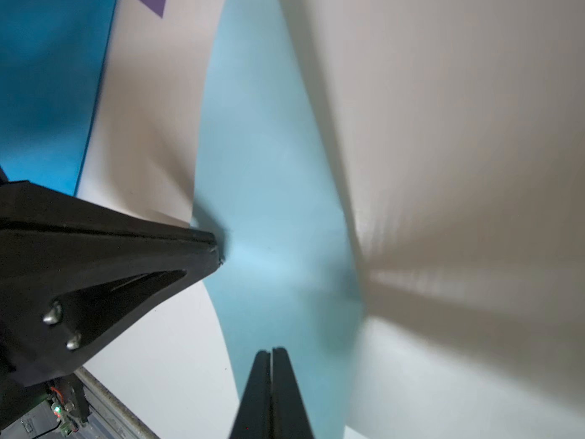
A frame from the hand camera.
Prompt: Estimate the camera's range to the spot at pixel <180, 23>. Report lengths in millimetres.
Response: Roughly 100 mm.

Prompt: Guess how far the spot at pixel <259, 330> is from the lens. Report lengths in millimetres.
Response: Roughly 136 mm.

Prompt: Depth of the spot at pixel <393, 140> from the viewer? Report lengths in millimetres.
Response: Roughly 82 mm.

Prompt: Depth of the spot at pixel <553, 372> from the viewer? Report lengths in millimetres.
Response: Roughly 86 mm.

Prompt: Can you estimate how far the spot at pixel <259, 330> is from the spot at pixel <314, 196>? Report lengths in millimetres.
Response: Roughly 72 mm.

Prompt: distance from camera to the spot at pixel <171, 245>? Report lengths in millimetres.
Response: Roughly 106 mm.

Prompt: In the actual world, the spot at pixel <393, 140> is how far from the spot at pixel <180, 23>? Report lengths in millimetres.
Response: Roughly 88 mm.

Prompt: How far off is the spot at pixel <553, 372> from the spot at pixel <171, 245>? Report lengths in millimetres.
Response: Roughly 122 mm.

